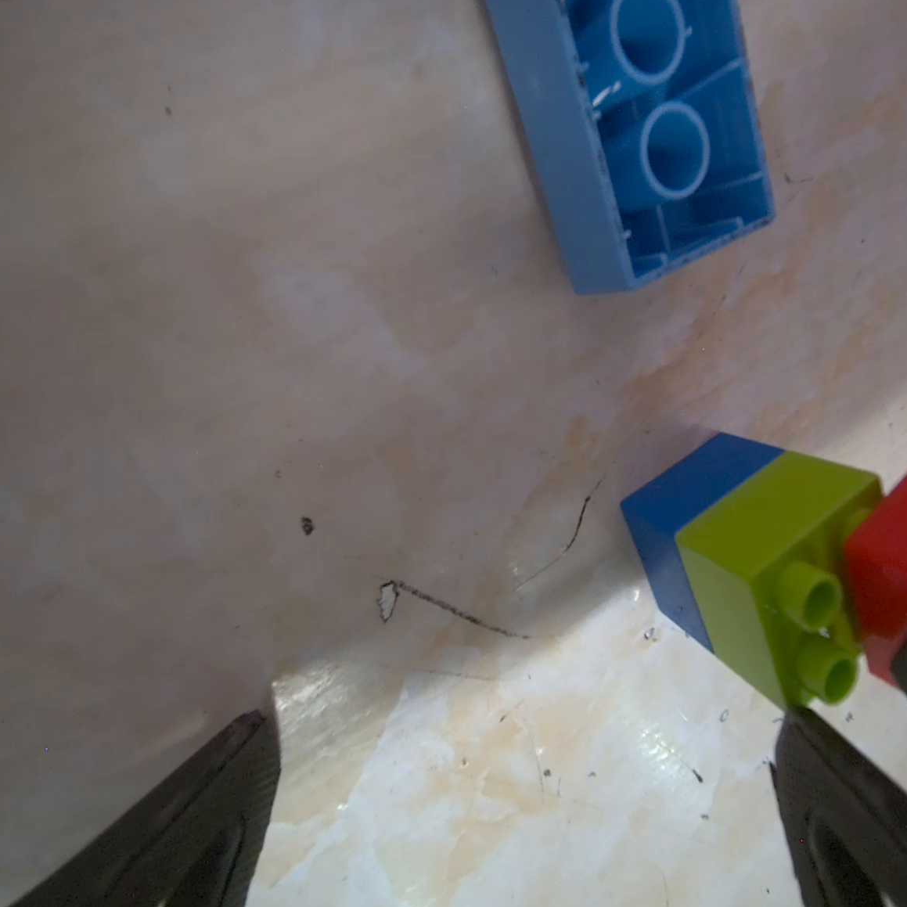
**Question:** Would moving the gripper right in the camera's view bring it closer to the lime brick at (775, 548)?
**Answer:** yes

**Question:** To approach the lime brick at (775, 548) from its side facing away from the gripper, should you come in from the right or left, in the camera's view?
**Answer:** right

